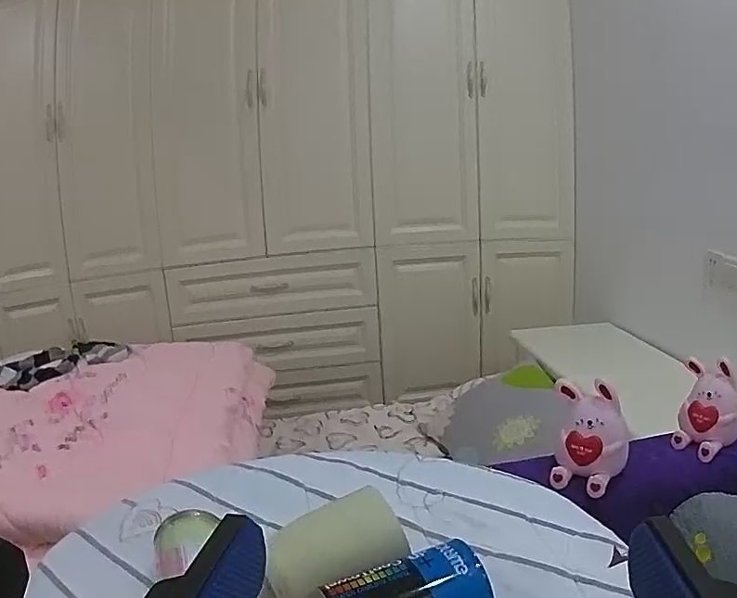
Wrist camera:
The distance from the camera to point x=399, y=369 comes out to 2.23 m.
Depth-wise, point x=22, y=146 exceeds point x=2, y=573 by 1.79 m.
Comparing how far point x=94, y=574 and point x=247, y=318 are from the camera, the nearer is point x=94, y=574.
Judging by eye, point x=550, y=175 is 2.14 m from the camera.
Along the camera's viewing axis, point x=42, y=184 is 1.94 m out.
Straight-line distance, point x=550, y=175 to point x=2, y=573: 2.25 m.
In the real scene, point x=94, y=574 and point x=399, y=369 are separated by 1.84 m, point to point.
As the crow flies, point x=42, y=184 to point x=247, y=318 is 1.00 m.
